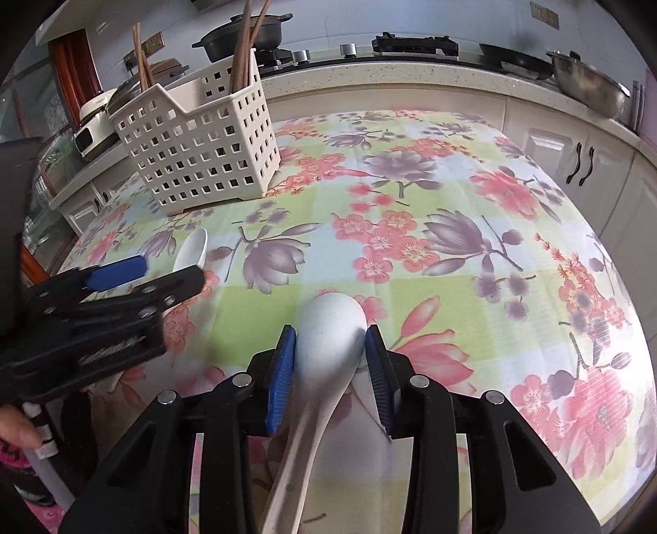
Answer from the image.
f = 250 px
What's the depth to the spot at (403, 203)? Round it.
8 inches
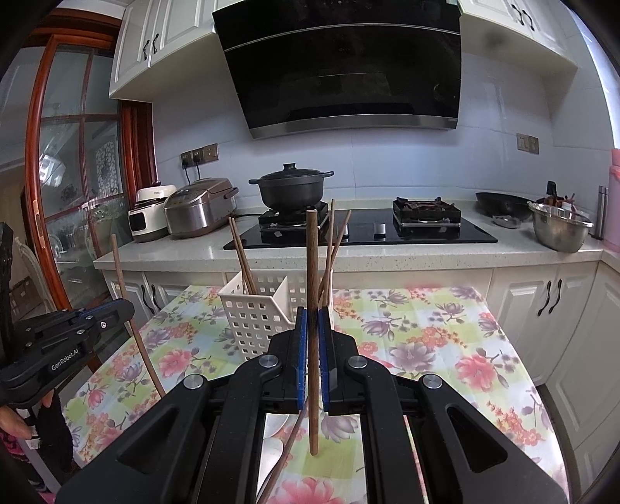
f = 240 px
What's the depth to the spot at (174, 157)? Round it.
45 inches
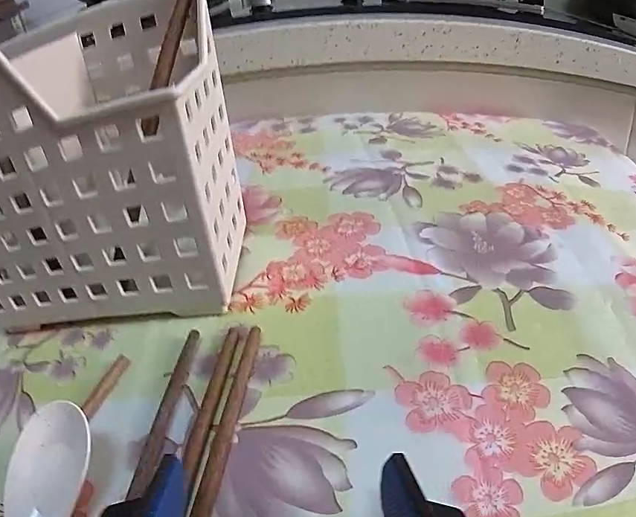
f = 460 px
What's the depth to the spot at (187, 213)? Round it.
7 inches
